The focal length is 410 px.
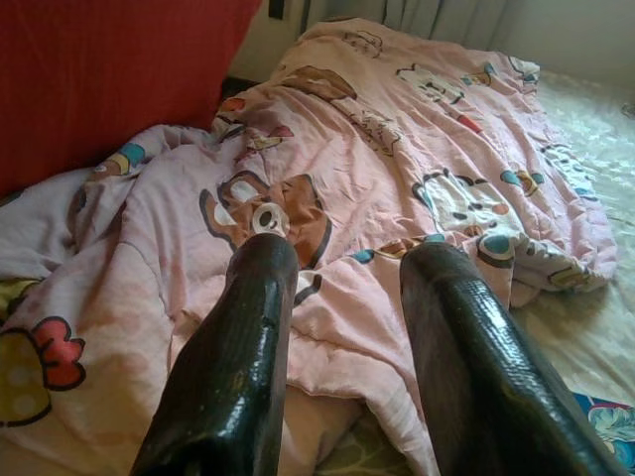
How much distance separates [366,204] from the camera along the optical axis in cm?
60.0

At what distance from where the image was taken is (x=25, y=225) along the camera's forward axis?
14.79 inches

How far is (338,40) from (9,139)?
3.103 feet

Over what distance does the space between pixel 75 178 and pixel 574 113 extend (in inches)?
49.39

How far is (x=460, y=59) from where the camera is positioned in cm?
117.6

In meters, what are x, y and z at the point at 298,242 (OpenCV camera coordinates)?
(-0.029, 0.007, 0.521)

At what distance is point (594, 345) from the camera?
512mm

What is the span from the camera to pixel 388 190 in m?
0.639

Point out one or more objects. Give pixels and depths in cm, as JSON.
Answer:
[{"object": "quilt", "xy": [377, 178], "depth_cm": 65.8}]

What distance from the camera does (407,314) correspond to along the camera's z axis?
0.334 ft

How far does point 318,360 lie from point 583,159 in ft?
2.946

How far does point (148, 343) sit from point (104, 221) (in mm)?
149

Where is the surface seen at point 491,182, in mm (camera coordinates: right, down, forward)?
(309, -98, 721)

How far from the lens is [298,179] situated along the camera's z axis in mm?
592

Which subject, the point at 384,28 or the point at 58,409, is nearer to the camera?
the point at 58,409

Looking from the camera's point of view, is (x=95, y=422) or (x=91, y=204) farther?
(x=91, y=204)

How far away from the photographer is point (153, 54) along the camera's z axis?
46.1 cm

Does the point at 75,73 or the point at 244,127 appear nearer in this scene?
the point at 75,73
